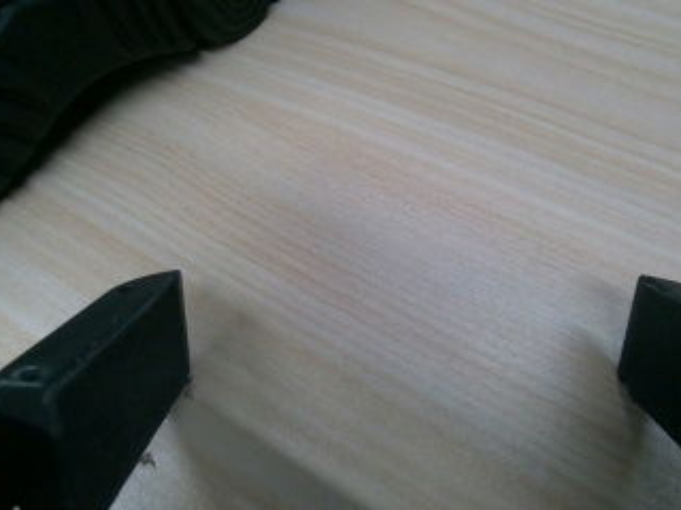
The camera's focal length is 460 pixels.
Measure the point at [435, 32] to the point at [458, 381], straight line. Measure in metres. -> 0.113
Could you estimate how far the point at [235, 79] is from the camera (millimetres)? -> 148
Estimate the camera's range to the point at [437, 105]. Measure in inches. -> 5.5
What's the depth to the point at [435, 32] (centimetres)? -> 15.2
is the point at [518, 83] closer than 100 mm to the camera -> nope
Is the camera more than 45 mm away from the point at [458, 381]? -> yep
